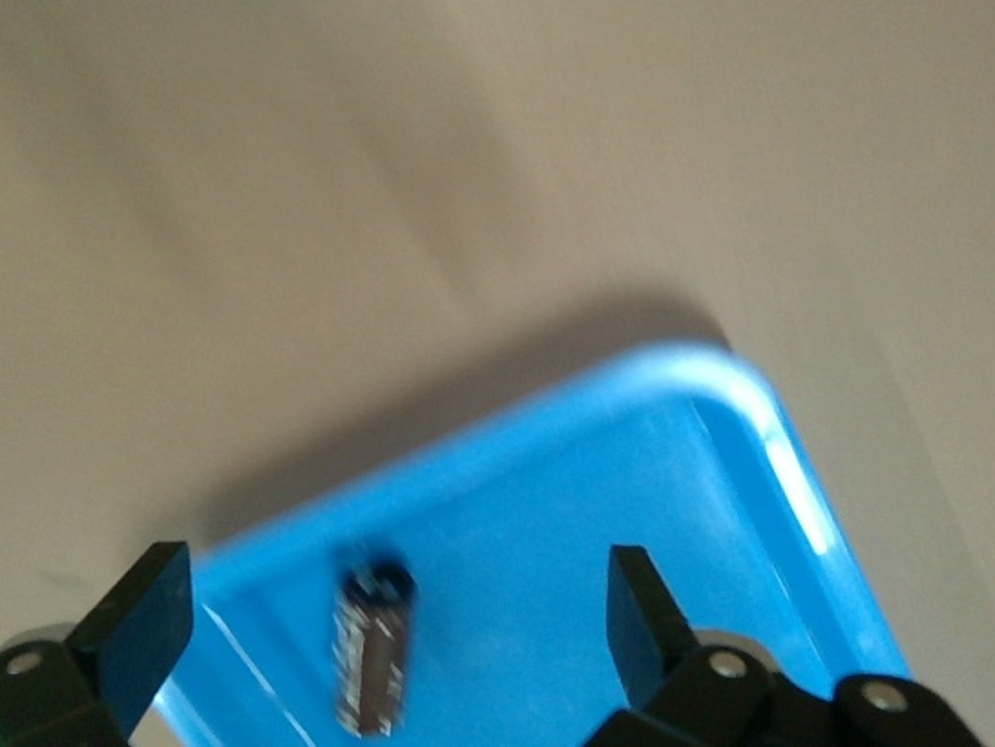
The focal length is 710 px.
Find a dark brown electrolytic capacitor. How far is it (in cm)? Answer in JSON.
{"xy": [375, 601], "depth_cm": 27.1}
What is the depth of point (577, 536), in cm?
27.2
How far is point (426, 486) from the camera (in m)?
0.236
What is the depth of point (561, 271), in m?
0.246
